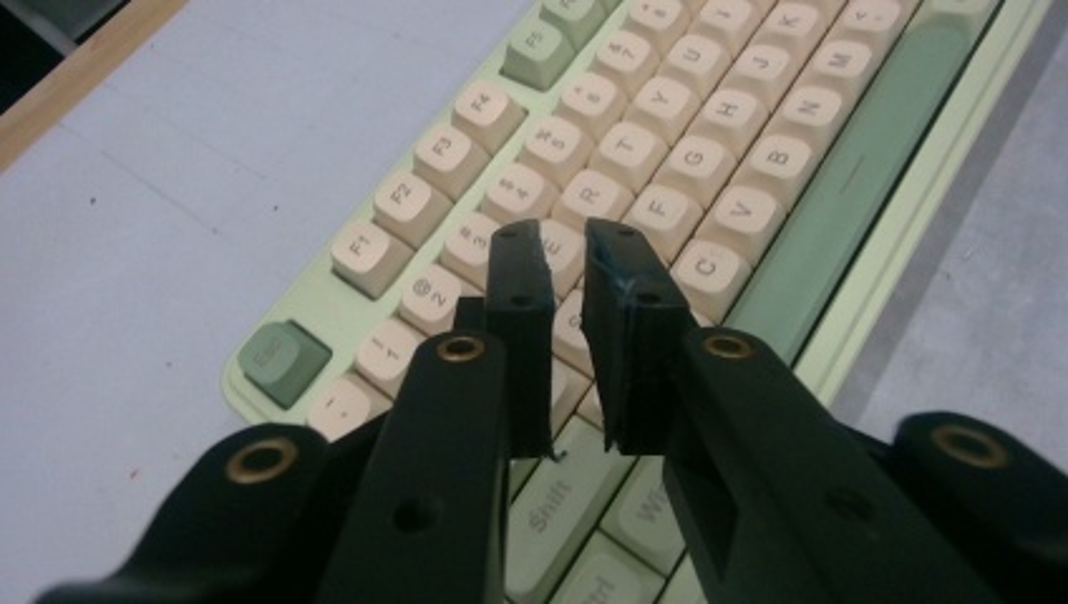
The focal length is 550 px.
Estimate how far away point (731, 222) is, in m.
0.14
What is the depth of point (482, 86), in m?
0.17
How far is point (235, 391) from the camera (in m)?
0.15
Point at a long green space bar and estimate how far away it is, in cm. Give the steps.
Location: (870, 162)
Edges: (832, 146), (892, 182)
Size in the image = sqrt((892 - 832)^2 + (182 - 146)^2) = 70 px
Real size ≈ 1.7 cm
Depth = focal length * real size / size in the image = 550 * 1.7 / 70 = 13.4 cm
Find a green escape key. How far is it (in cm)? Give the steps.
Location: (283, 363)
Edges: (257, 389), (304, 330)
Size in the image = sqrt((304 - 257)^2 + (389 - 330)^2) = 75 px
Real size ≈ 1.9 cm
Depth = focal length * real size / size in the image = 550 * 1.9 / 75 = 13.9 cm
